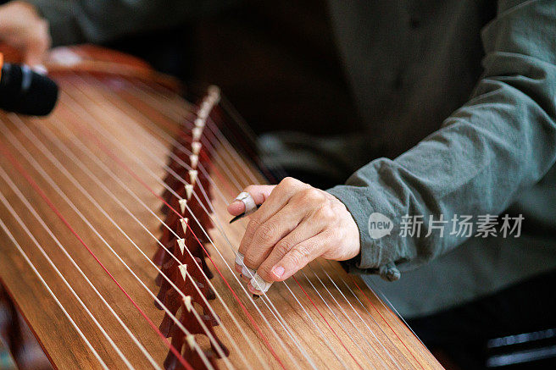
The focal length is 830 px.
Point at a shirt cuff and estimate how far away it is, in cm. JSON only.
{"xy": [368, 240], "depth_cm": 82.5}
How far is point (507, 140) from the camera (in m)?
0.86
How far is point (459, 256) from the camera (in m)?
1.07
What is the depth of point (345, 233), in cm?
80.9
